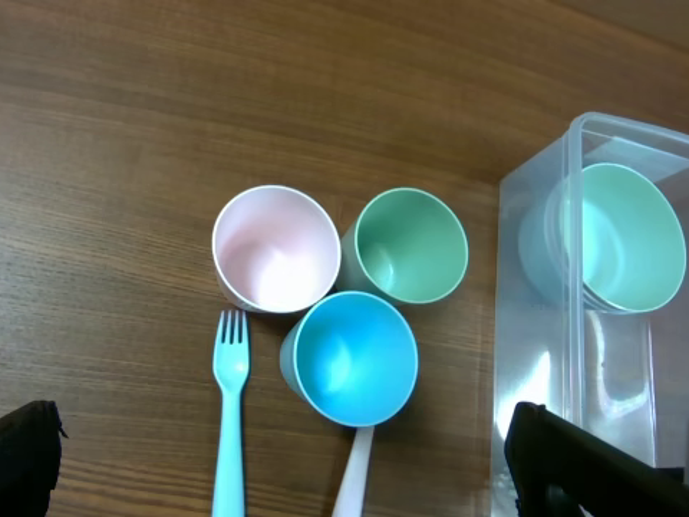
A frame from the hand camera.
1. Quick check: fingertips to the pale mint plastic fork, along the approach axis, how far?
~19.5 cm.
2. If the hand keeps moving straight where it points, how far until the fingertips are level with the container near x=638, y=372?
~25.4 cm.
3. How big is the sideways gap from the hand to the container, and which way?
31.2 cm to the right.
